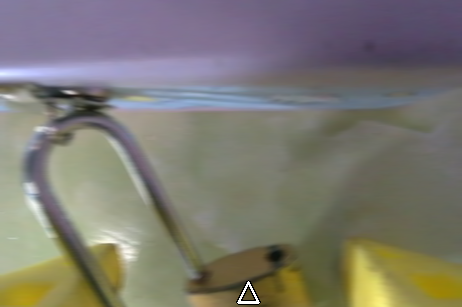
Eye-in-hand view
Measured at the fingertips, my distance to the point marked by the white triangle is 0.7 inches.
